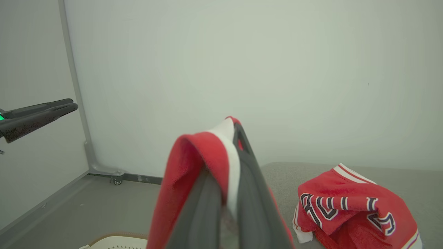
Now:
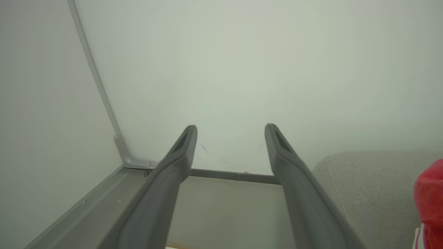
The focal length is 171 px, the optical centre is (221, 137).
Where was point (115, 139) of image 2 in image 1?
[85, 144]
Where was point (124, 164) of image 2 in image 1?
[89, 170]
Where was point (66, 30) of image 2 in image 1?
[55, 43]
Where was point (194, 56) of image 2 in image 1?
[168, 81]
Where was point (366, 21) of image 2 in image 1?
[292, 74]
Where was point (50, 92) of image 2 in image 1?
[30, 95]
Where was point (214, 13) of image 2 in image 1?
[187, 52]
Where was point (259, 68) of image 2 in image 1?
[220, 97]
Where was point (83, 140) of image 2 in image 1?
[53, 143]
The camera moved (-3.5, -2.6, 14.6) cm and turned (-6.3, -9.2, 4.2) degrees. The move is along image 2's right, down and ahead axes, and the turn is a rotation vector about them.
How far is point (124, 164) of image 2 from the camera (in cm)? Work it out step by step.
In image 1: (89, 170)
Lens distortion: small
Without the rotation = (89, 170) rotated by (6.3, 9.2, -4.2) degrees = (132, 156)
Disparity in x = 132 - 124 = 8 px, too small to triangulate
Depth by eye ~ 100.5 cm
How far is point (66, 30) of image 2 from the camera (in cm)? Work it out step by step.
In image 1: (55, 43)
Lens distortion: too large to triangulate
Depth by eye ~ 70.2 cm
